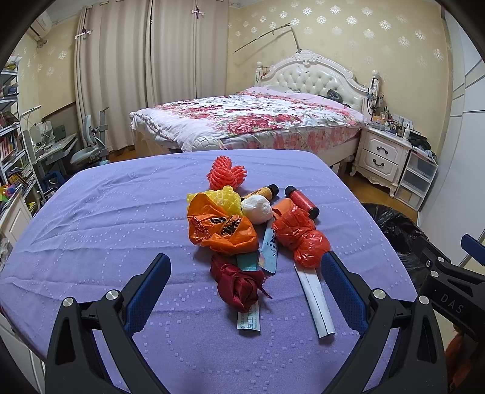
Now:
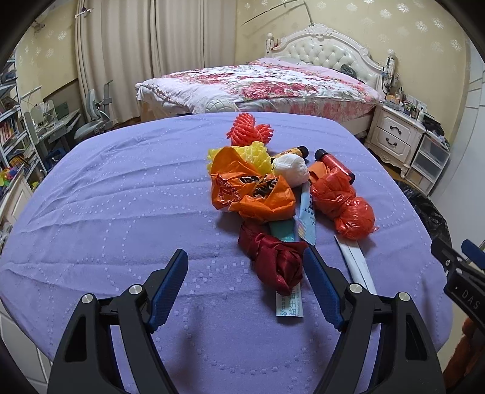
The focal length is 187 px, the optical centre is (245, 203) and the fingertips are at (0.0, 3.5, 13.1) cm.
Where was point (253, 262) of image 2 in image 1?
[218, 287]
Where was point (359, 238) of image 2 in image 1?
[316, 266]
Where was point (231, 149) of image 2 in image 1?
[203, 195]
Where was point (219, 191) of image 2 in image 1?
[194, 229]
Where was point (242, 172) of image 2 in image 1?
[212, 214]
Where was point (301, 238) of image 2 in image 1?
[261, 267]
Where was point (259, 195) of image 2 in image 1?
[226, 233]
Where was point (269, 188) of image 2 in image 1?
[234, 227]
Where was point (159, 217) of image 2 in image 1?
[149, 249]
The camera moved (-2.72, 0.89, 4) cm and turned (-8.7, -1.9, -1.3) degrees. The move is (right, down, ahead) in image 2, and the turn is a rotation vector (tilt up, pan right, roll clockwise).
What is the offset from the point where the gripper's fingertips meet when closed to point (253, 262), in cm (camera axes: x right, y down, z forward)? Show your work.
In image 1: (218, 287)
Lens distortion: too large to triangulate
Depth by eye ≈ 15.3 cm
Right of the camera ≈ 0.7 cm
Down from the camera ≈ 5.0 cm
From the fingertips = (right, down, depth) - fingertips = (0.7, 5.0, 15.3) - (0.0, 3.5, 13.1) = (0.7, 1.5, 2.2) cm
Would closing now pinch that exact spot? no
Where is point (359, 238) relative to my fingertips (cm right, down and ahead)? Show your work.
In image 1: (316, 266)
Lens distortion: too large to triangulate
Depth by eye ≈ 15.1 cm
Right of the camera ≈ 11.0 cm
Down from the camera ≈ 3.3 cm
From the fingertips = (right, down, depth) - fingertips = (11.0, 3.3, 15.1) - (0.0, 3.5, 13.1) = (11.0, -0.2, 2.0) cm
Would closing now pinch that exact spot? no
